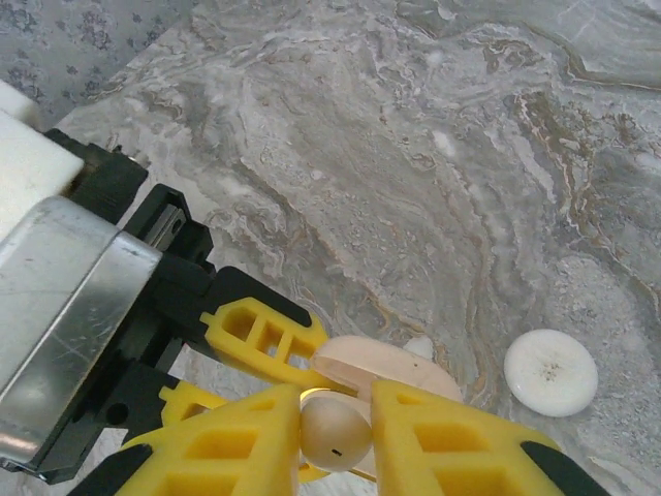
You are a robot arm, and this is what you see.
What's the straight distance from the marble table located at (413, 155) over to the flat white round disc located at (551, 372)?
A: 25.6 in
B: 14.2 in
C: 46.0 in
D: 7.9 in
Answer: D: 7.9 in
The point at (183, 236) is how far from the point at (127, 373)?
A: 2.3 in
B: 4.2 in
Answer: A: 2.3 in
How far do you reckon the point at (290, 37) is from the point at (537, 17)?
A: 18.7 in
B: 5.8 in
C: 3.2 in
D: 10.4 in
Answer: D: 10.4 in
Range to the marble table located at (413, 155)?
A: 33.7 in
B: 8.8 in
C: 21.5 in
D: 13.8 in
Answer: D: 13.8 in
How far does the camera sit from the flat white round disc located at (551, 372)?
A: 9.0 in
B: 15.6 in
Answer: A: 9.0 in
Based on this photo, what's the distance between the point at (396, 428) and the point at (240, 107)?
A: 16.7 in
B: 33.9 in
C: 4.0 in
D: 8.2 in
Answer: A: 16.7 in
